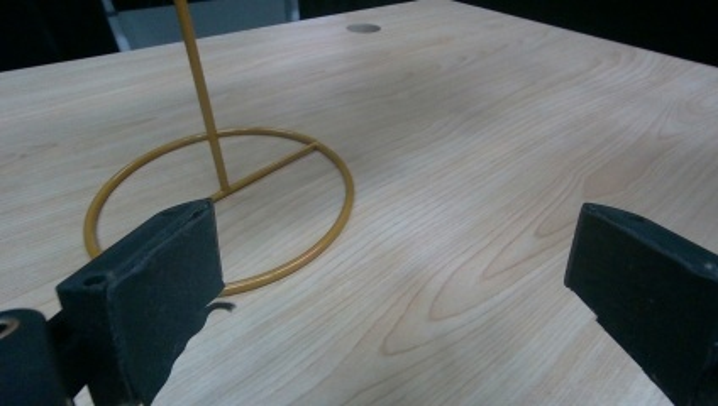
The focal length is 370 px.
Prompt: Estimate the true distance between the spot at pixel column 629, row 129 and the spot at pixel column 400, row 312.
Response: 281 mm

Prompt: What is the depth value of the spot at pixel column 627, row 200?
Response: 239 mm

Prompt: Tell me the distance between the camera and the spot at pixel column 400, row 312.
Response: 172 mm

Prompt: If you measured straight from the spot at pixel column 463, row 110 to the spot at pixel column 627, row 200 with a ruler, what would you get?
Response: 150 mm

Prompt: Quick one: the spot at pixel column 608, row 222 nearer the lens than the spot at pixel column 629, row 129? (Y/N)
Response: Y

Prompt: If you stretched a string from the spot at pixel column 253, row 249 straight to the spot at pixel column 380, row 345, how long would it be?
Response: 87 mm

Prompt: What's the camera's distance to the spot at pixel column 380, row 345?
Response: 160 mm

